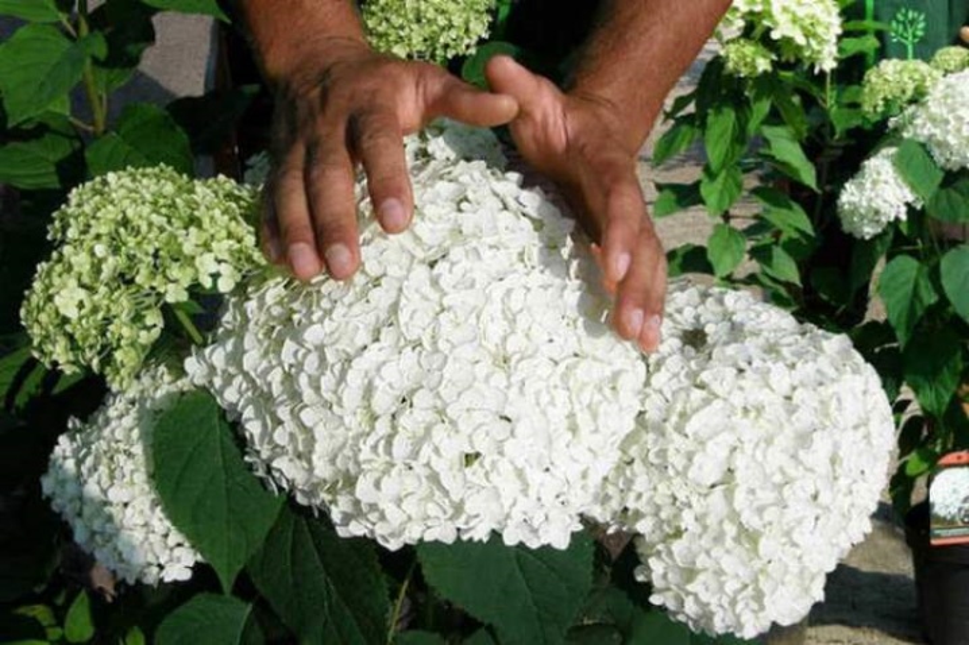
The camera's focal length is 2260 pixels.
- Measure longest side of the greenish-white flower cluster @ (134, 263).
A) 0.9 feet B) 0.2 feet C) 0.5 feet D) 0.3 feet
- C
